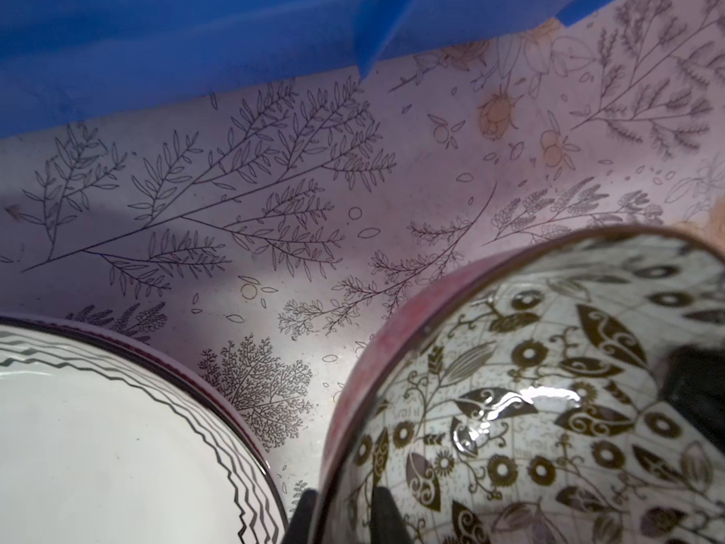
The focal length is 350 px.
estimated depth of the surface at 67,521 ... 15 cm
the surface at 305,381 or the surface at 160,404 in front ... the surface at 160,404
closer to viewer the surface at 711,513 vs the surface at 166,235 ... the surface at 711,513
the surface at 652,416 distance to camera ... 11 cm
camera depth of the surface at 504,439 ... 13 cm
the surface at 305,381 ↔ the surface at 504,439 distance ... 10 cm
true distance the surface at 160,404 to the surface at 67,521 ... 8 cm
